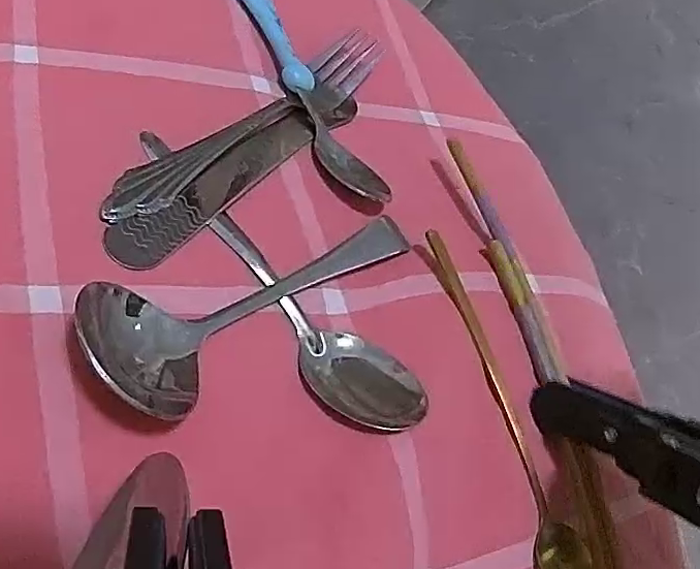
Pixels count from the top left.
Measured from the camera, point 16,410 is 141 millimetres away.
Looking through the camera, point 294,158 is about 255 millimetres away.
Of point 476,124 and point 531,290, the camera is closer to point 531,290.
